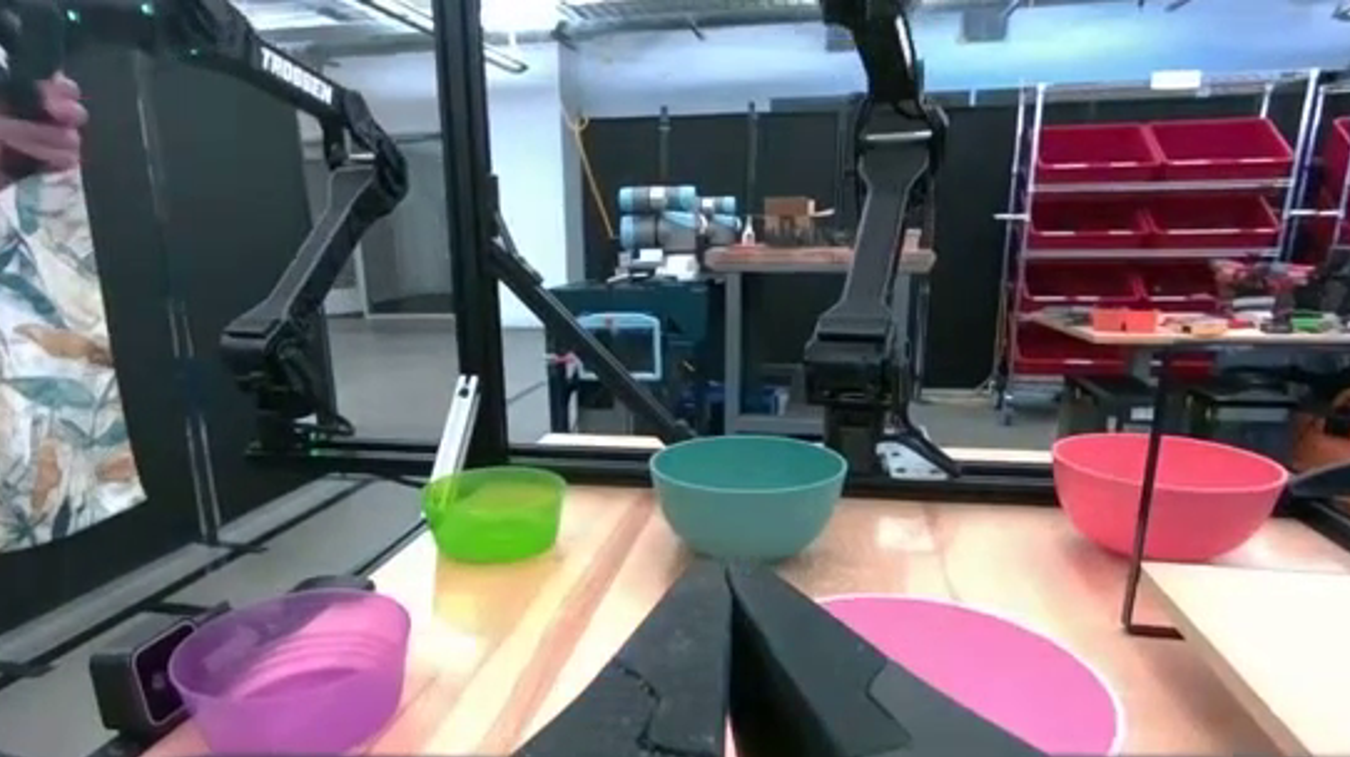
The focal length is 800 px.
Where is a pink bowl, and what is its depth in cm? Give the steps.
Position in the image: (997, 668)
Endpoints: (871, 595), (1121, 738)
Size in the image = sqrt((1121 - 871)**2 + (738 - 595)**2) = 288 px
Real size ~ 12.4 cm
Depth = focal length * real size / size in the image = 800 * 12.4 / 288 = 34.4 cm
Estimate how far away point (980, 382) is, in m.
4.418
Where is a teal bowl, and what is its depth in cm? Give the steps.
Position in the image: (738, 494)
Endpoints: (658, 498), (838, 498)
Size in the image = 838 - 658 = 180 px
Real size ~ 13.0 cm
Depth = focal length * real size / size in the image = 800 * 13.0 / 180 = 57.8 cm
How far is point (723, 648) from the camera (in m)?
0.077
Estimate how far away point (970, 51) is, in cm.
415.8
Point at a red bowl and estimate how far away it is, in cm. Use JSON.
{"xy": [1196, 506], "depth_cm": 53.2}
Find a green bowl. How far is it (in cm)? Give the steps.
Position in the image: (494, 506)
Endpoints: (424, 514), (559, 514)
Size in the image = 559 - 424 = 135 px
Real size ~ 10.5 cm
Depth = focal length * real size / size in the image = 800 * 10.5 / 135 = 62.2 cm
